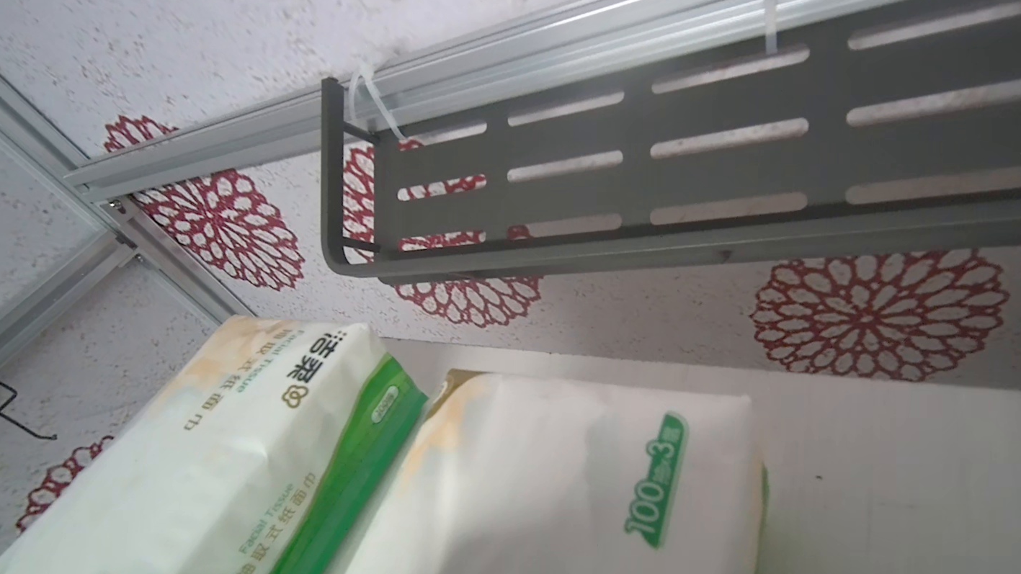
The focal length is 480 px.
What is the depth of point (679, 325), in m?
0.451
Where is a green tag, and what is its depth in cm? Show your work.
Location: (648, 514)
Endpoints: (642, 537), (672, 412)
Apparent size = sqrt((672 - 642)^2 + (537 - 412)^2) = 129 px
Real size ≈ 2.7 cm
Depth = focal length * real size / apparent size = 480 * 2.7 / 129 = 10.0 cm
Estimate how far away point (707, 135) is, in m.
0.243
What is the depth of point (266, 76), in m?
0.371
